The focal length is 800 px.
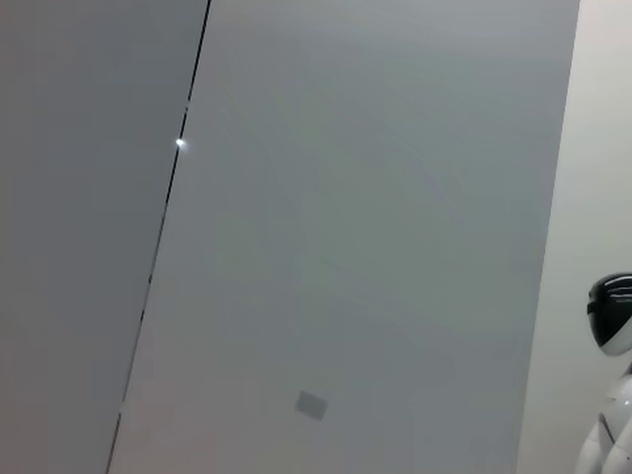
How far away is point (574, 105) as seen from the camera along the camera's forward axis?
2780 millimetres

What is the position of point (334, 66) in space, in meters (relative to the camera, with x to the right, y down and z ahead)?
(0.020, -0.185, 0.866)

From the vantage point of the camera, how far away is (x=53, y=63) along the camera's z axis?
0.627 meters

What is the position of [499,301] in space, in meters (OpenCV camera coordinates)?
(0.181, 0.064, 0.796)

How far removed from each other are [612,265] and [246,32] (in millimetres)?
2077

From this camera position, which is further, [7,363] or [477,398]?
[477,398]

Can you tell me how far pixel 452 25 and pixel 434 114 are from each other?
100 mm

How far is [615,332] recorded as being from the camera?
1.986 metres

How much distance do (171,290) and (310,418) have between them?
198 millimetres

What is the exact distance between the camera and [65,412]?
72.1 cm

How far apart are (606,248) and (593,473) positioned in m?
0.882

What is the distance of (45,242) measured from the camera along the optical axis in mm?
651

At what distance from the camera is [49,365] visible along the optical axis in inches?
26.96

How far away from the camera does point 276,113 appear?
0.865 m

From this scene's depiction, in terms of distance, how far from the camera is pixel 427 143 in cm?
83.6

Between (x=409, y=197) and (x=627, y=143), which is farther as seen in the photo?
(x=627, y=143)

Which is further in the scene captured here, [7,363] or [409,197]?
[409,197]

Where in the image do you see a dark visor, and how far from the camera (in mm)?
(622, 302), 1997 mm
